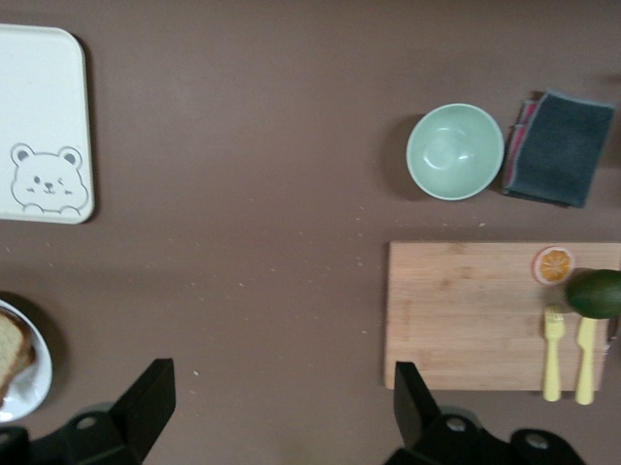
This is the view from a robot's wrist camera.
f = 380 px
To place the pale green bowl located at 456,145 at the bread slice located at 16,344, the robot would have to move it horizontally to the left in the image.
To place the plate located at 26,392 at the pale green bowl located at 456,145, the robot would have to move it horizontally to the right in the image.
The pale green bowl located at 456,145 is the target; the vertical direction the plate located at 26,392 needs to travel in the image is up.
The vertical direction in the picture that takes the bread slice to the pale green bowl located at 456,145 is up.
